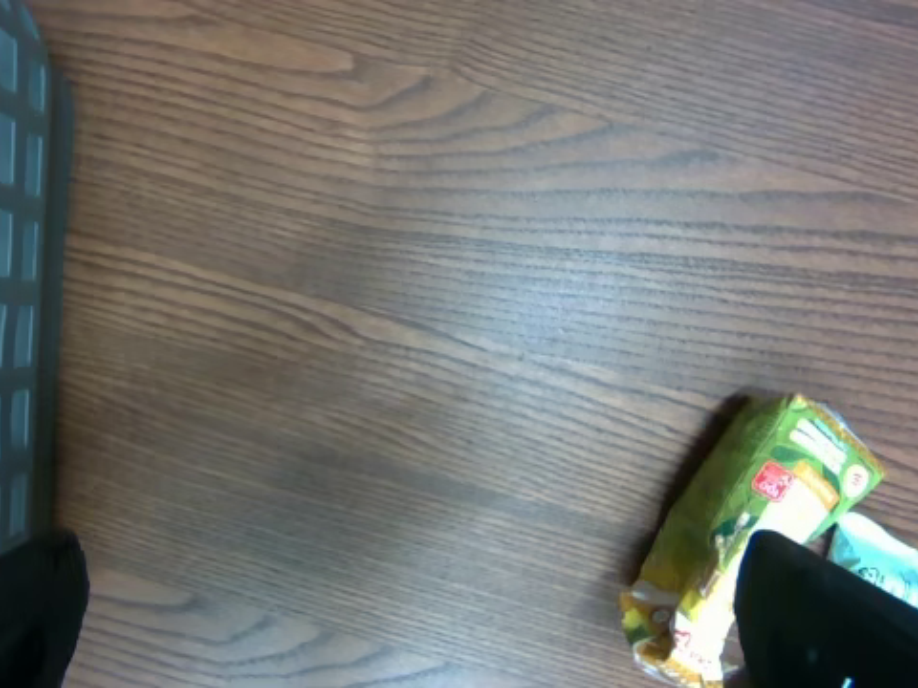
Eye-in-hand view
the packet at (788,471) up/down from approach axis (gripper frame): 9.2 cm down.
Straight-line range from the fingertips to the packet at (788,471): 23.8 cm.
